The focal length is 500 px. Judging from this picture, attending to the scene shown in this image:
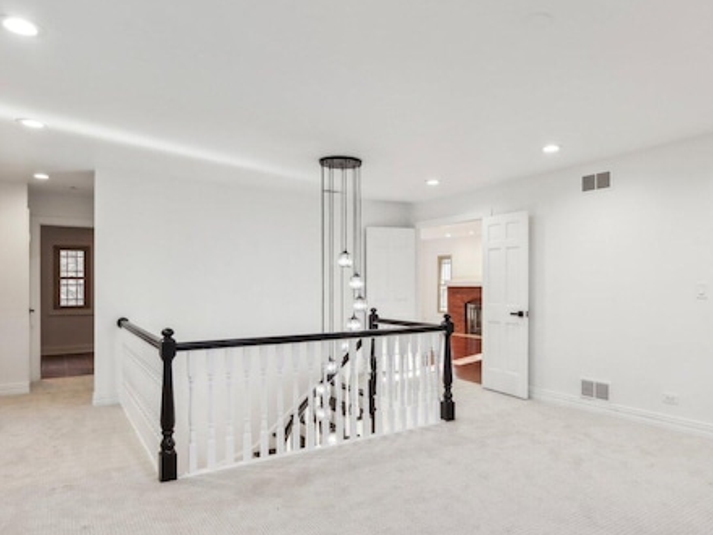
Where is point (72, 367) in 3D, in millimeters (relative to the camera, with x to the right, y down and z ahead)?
(-4240, 1505, 7700)

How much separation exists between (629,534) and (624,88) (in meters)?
2.51

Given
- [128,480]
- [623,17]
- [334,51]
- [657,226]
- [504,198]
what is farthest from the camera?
[504,198]

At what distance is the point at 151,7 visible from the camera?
2.25 metres

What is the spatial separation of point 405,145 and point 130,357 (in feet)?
10.3

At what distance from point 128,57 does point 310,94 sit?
103cm

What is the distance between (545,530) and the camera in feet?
7.76

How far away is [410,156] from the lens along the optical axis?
4.69m

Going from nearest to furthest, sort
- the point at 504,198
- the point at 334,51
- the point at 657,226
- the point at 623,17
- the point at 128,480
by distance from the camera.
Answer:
the point at 623,17, the point at 334,51, the point at 128,480, the point at 657,226, the point at 504,198

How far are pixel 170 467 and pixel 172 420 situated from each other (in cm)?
28

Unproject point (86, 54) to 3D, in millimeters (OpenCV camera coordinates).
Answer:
(-1390, -1101, 2723)

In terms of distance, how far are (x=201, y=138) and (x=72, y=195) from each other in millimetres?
3600

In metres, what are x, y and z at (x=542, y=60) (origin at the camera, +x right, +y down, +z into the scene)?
(1.00, -1.11, 2.66)

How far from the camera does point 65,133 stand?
4.13m

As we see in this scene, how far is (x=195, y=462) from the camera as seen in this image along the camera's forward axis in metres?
3.21

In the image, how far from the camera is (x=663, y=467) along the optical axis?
316 cm

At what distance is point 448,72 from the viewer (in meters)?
2.84

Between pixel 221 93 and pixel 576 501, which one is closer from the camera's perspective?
pixel 576 501

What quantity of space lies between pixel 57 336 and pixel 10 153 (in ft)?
17.1

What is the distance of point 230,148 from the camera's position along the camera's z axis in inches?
178

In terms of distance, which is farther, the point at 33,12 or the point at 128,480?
the point at 128,480

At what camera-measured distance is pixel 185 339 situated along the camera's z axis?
5.72 meters

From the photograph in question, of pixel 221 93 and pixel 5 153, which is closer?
pixel 221 93
